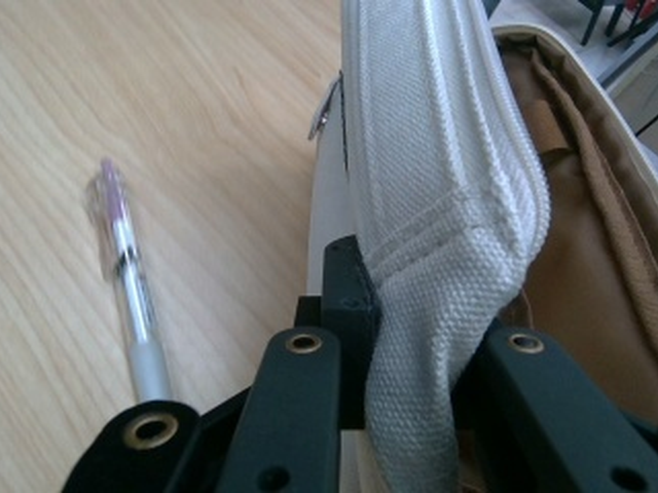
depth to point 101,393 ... 16 centimetres
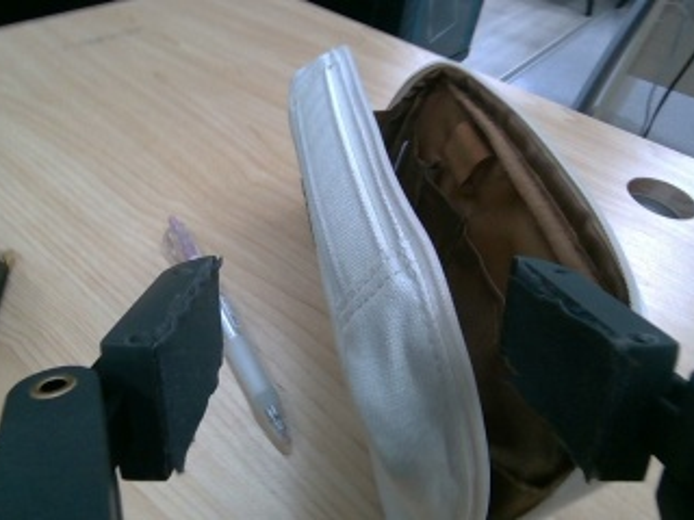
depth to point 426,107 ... 26 centimetres
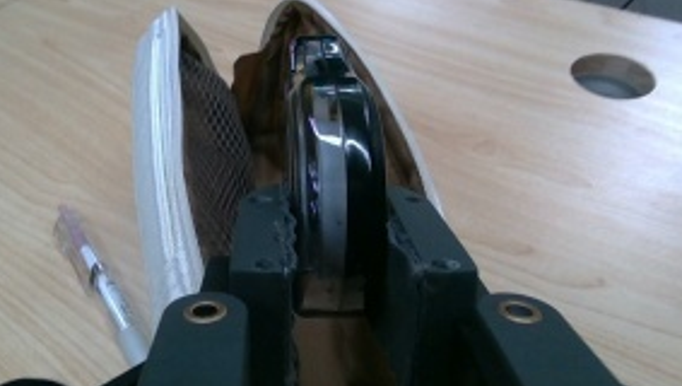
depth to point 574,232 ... 27 centimetres
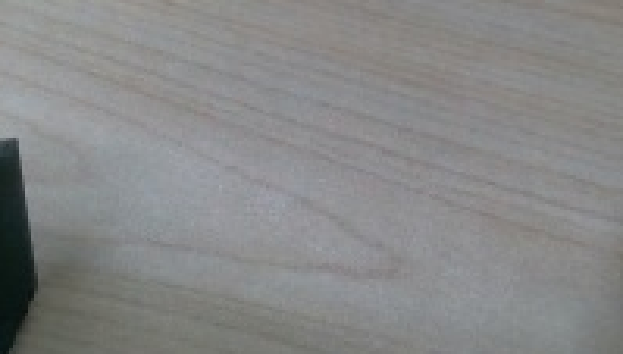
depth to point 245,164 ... 11 centimetres
